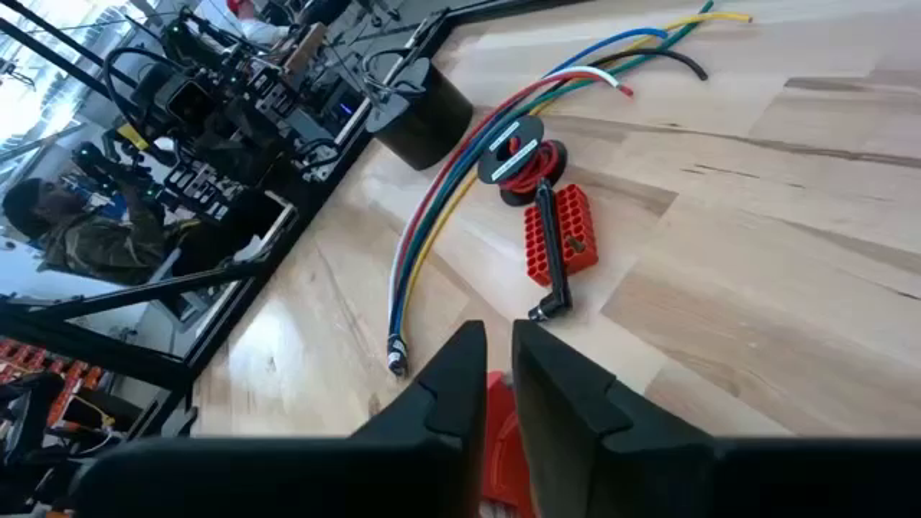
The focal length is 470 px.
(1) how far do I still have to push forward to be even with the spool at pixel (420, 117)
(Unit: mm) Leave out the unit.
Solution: 417
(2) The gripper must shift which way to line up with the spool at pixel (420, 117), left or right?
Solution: left
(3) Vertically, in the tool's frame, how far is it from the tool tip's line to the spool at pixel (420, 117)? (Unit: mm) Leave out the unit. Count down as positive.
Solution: -20
